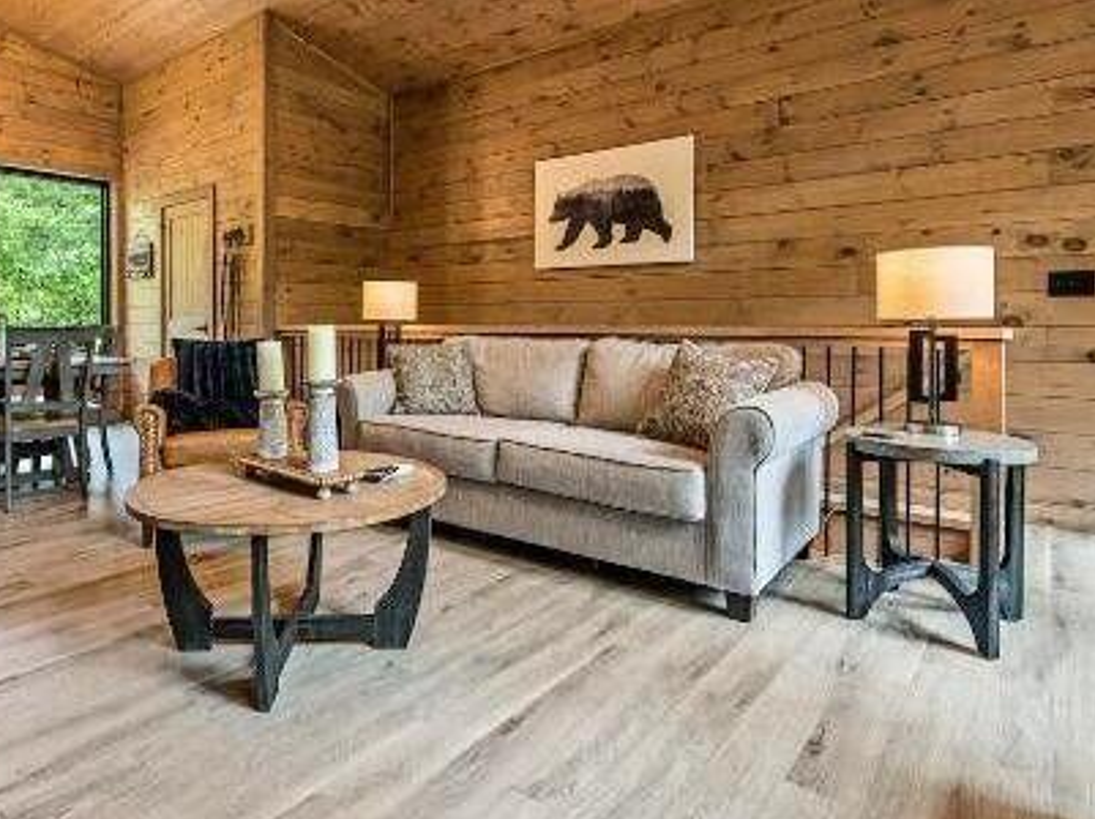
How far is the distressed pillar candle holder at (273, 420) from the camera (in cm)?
236.3
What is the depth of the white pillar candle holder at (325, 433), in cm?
219.3
